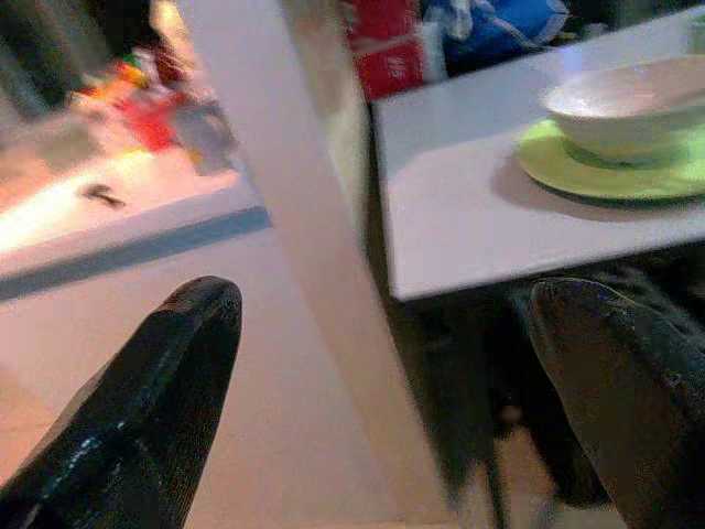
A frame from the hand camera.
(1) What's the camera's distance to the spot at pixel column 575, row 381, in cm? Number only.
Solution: 8.6
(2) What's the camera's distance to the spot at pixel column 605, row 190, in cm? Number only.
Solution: 41.0
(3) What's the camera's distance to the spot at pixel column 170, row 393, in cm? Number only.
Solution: 6.4
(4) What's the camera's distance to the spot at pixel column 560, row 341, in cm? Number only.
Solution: 9.1
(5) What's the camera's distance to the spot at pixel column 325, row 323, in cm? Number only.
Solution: 62.0
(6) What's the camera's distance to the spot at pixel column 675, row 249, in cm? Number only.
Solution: 34.9
